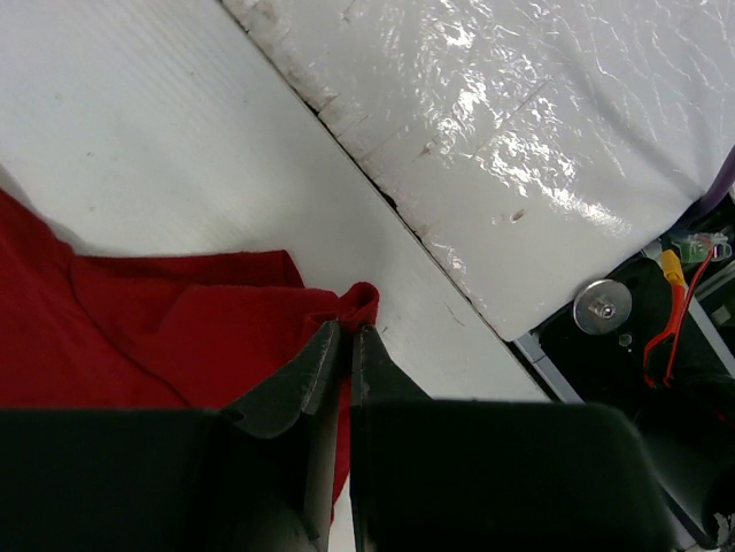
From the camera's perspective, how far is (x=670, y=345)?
0.241 metres

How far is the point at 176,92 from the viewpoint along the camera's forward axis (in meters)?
0.193

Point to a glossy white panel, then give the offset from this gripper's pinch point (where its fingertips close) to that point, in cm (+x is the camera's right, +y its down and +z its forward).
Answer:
(551,138), offset (9.1, -8.2, 5.3)

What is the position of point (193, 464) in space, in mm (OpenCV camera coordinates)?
(-16, 17, 42)

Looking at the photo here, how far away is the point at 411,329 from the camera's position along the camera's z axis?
0.231m

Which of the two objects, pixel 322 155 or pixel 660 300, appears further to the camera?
pixel 660 300

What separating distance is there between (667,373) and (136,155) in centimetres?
29.1

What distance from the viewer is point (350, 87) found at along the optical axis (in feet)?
0.636

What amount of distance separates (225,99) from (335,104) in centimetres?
4.8

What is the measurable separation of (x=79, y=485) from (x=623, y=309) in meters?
0.257

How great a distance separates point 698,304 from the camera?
230 mm

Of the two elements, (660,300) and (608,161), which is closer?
(608,161)

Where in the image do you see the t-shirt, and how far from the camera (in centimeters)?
(173, 334), 20.6 centimeters

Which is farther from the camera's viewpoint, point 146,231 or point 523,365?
point 523,365

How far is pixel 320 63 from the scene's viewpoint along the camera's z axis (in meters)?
0.191

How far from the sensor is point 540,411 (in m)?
0.034

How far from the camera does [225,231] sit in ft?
0.697

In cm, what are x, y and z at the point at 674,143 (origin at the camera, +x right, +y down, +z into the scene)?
(14.4, -6.5, 20.5)

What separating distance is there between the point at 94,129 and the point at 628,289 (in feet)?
0.883
